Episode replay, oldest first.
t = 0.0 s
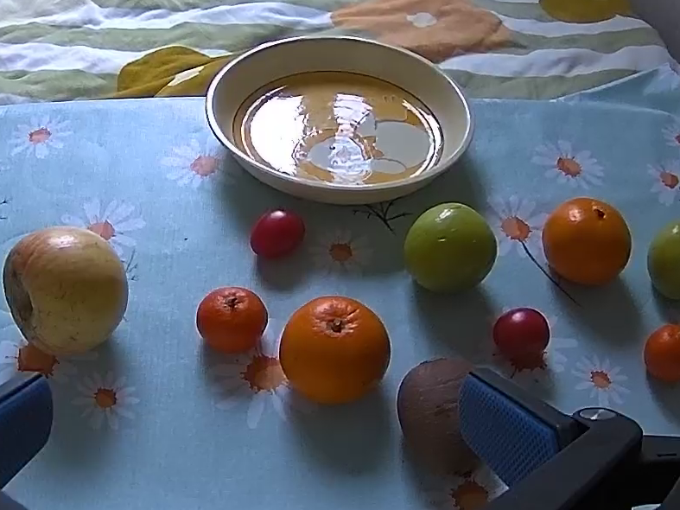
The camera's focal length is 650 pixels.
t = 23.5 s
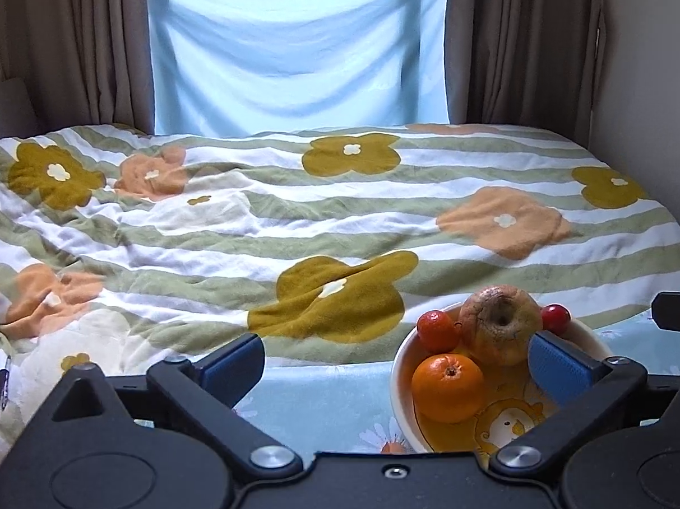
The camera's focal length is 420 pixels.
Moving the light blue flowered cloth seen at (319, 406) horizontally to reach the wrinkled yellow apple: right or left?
right
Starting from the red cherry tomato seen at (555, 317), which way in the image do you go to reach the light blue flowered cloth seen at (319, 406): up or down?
down
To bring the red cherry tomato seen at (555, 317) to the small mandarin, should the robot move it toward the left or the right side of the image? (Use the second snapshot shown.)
left
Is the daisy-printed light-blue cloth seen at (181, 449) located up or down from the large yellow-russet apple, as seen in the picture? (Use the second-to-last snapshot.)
down
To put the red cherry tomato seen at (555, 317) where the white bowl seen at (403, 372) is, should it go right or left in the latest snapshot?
left
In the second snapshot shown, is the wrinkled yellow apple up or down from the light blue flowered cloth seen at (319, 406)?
up
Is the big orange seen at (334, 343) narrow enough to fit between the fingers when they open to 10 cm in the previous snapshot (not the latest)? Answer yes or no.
yes
